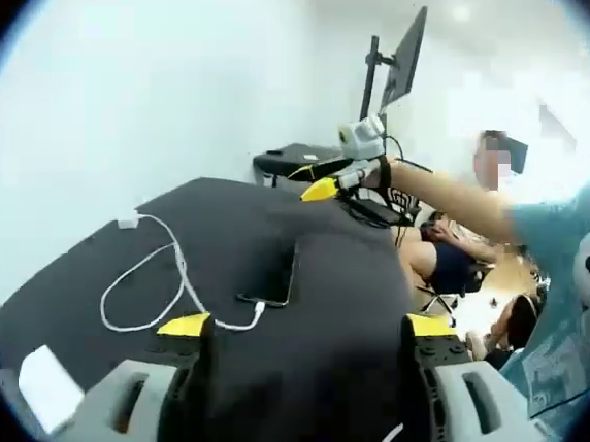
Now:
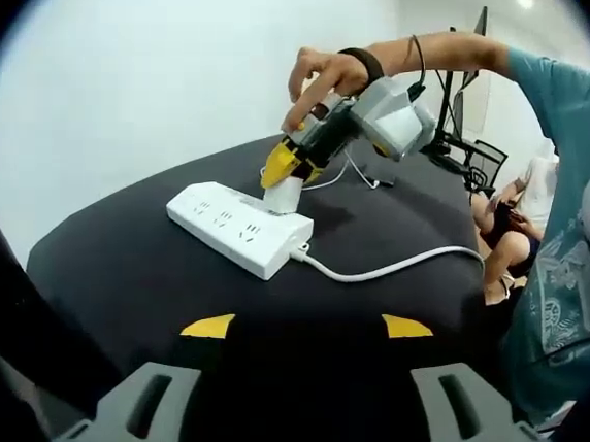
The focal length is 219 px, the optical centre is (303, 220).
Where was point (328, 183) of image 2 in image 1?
hidden
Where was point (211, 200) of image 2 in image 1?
out of view
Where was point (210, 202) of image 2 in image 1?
out of view
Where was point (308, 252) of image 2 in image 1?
out of view
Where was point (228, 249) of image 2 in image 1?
out of view
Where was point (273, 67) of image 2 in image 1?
[134, 111]
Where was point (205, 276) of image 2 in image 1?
out of view
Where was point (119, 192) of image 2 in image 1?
out of view
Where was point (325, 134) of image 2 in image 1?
moved
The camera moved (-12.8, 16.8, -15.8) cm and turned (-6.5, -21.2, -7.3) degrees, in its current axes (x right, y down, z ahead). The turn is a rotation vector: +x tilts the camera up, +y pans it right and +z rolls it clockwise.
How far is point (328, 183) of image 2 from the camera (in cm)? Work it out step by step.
Same point in image 1: hidden, so can't triangulate
Depth by eye ~ 43.6 cm
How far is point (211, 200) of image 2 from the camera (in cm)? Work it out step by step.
Same point in image 1: out of view, so can't triangulate
Depth by eye ~ 28.5 cm
